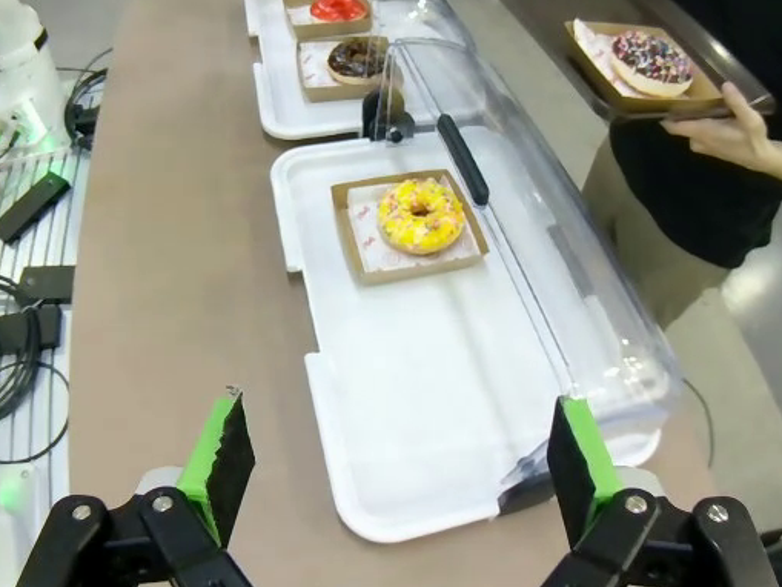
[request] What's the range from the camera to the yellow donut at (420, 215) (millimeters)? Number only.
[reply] 610
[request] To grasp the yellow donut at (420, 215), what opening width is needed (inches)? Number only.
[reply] 3.7
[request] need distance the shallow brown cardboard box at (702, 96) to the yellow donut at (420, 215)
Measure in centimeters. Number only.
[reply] 33.5
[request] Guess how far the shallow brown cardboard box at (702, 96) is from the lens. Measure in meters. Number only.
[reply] 0.494
